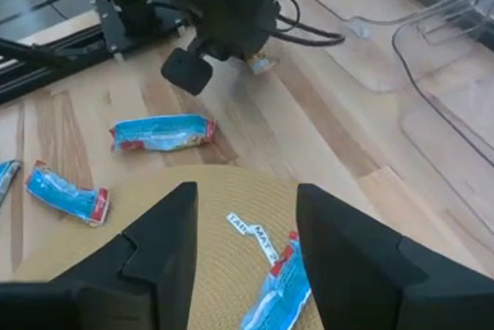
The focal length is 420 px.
Question: Sideways distance, fingertips to the blue bar at 266,303? Report lengths in centimeters.
Answer: 3.5 right

Question: How much farther forward along the gripper's axis is the blue bar at 266,303 than the fingertips? Report lengths in centimeters. Leave out the unit.
Answer: 16.4

